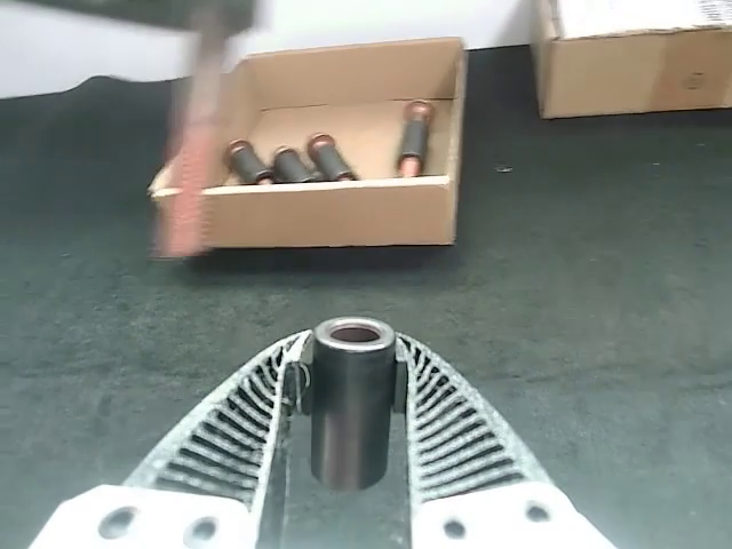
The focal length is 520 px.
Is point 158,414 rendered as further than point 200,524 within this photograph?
Yes

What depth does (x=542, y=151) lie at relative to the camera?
324mm

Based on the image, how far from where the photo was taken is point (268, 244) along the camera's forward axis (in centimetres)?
29.0

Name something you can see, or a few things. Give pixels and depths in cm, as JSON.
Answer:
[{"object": "dark sleeve", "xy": [352, 400], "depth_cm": 11.5}, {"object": "box", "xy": [333, 211], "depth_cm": 26.2}]

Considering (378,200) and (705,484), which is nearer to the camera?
(705,484)

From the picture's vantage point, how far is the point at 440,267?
27.2cm

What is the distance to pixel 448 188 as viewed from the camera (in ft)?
0.803

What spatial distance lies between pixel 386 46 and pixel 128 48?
0.834 feet

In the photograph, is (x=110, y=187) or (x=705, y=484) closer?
(x=705, y=484)

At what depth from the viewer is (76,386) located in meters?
0.269

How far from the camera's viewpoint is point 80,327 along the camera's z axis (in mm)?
300

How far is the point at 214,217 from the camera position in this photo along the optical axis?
0.922 ft

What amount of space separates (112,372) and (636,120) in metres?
0.338

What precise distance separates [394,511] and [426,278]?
11.6cm

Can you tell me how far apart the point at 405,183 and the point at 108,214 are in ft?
0.816

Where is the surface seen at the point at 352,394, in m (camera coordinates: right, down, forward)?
(-0.002, 0.027, 0.114)

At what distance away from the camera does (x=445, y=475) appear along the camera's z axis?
8.6 cm

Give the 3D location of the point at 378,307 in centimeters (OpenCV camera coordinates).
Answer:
(0.7, 1.9, 26.1)
